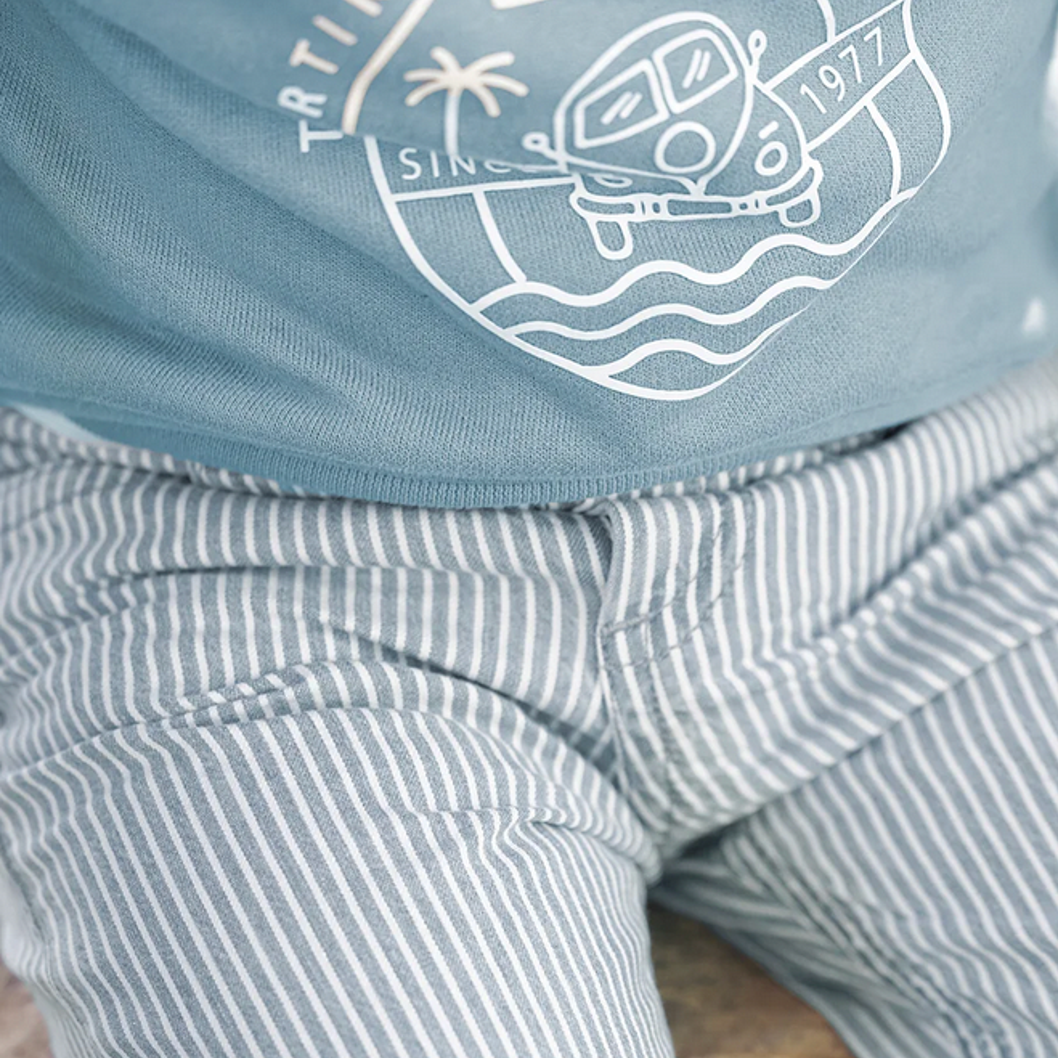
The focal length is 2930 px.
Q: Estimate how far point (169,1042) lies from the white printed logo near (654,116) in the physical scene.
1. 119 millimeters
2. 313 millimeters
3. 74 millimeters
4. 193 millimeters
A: 4
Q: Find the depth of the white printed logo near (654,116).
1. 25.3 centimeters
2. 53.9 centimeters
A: 2
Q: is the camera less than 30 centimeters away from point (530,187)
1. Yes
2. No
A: 2
